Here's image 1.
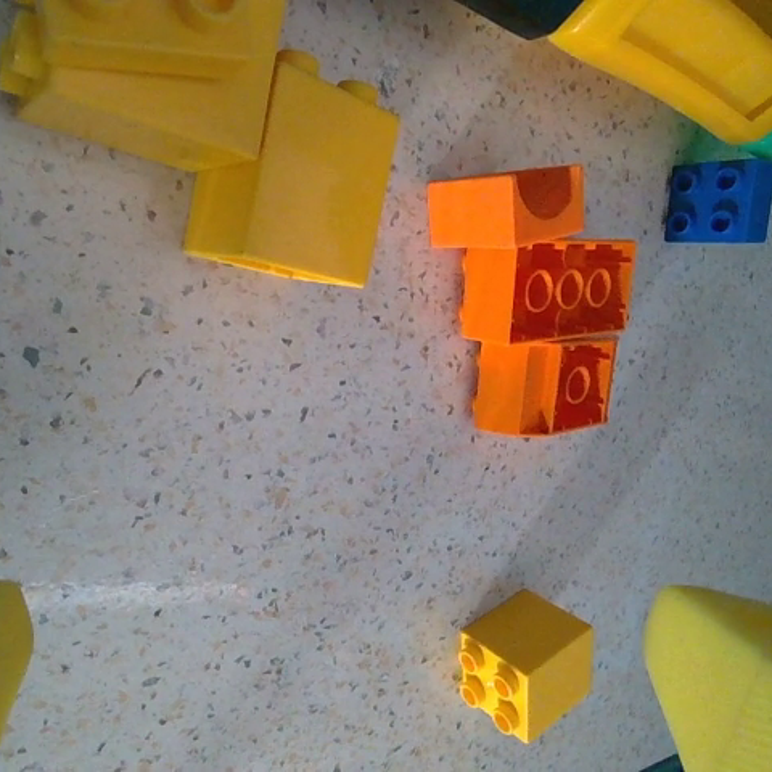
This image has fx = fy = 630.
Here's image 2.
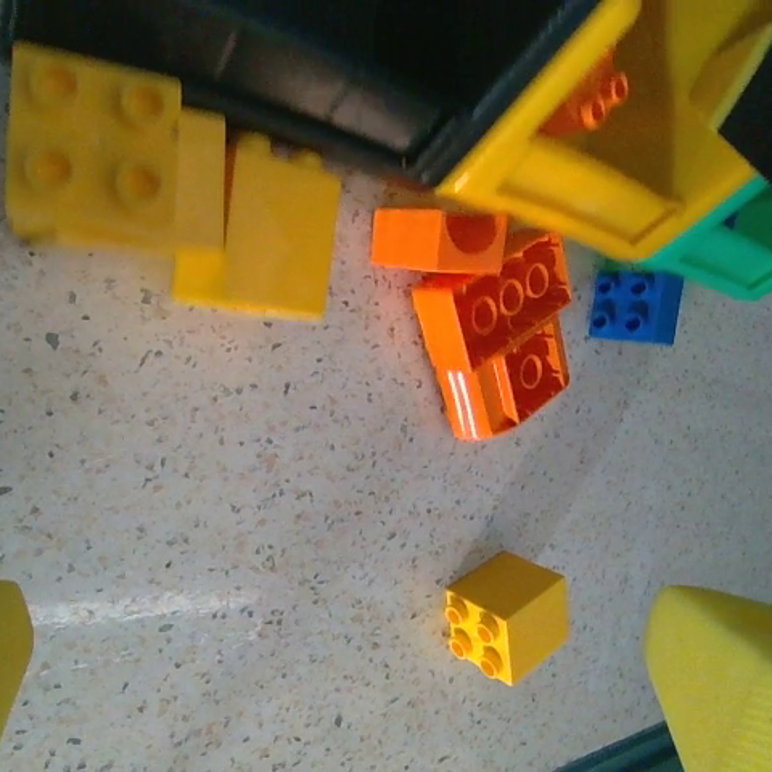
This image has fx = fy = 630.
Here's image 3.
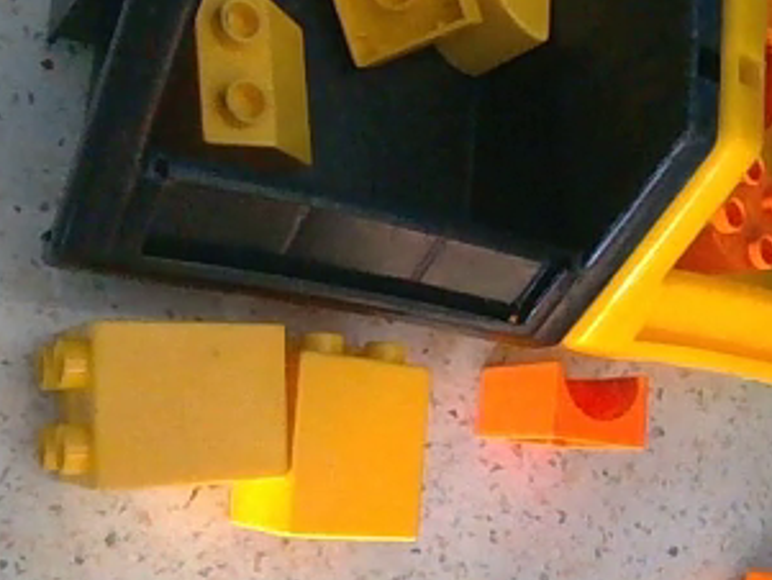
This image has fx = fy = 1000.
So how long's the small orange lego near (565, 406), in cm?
4.4 cm
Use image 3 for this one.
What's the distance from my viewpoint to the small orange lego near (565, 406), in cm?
24.4 cm
